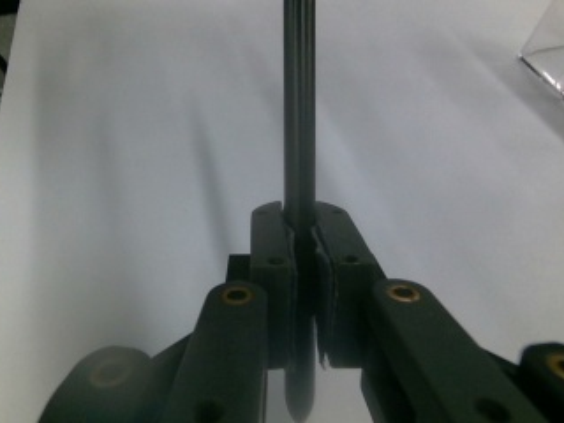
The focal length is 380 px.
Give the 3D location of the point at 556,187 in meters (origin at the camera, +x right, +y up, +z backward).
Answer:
(0.129, 0.011, -0.186)

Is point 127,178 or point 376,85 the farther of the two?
point 376,85

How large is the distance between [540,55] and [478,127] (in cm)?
6.7

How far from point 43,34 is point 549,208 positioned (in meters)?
0.31

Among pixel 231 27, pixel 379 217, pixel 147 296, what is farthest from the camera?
pixel 231 27

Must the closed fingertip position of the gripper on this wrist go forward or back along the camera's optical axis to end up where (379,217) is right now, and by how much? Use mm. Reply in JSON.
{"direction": "forward", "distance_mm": 61}

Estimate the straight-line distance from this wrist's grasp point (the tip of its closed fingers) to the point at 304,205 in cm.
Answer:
1.9

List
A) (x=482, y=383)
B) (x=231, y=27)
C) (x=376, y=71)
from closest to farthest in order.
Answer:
1. (x=482, y=383)
2. (x=376, y=71)
3. (x=231, y=27)

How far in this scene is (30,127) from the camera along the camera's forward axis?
19.9 centimetres

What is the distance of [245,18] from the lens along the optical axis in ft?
0.85

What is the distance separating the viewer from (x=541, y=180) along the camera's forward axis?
0.19 metres

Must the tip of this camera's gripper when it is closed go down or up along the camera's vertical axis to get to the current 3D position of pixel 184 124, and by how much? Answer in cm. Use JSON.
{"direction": "up", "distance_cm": 5.3}

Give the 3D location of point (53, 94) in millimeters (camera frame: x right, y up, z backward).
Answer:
(-132, 68, -213)

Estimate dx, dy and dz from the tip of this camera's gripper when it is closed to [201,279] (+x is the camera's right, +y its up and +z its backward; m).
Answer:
(-0.036, -0.021, -0.042)

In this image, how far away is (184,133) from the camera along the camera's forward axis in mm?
199

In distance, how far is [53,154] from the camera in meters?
0.19

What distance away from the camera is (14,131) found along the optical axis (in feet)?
0.65

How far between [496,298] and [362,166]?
0.08m

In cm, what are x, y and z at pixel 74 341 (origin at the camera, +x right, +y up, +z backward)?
(-7.8, -4.9, -13.9)

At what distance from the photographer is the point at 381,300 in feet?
0.23

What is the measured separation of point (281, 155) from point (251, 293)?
0.13 m

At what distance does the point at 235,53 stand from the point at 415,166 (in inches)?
5.11

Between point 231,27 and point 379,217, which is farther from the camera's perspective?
point 231,27

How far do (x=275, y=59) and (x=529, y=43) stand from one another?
0.492 feet

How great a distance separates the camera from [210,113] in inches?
8.16

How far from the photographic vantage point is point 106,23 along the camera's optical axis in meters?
0.25

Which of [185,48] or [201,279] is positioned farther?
[185,48]
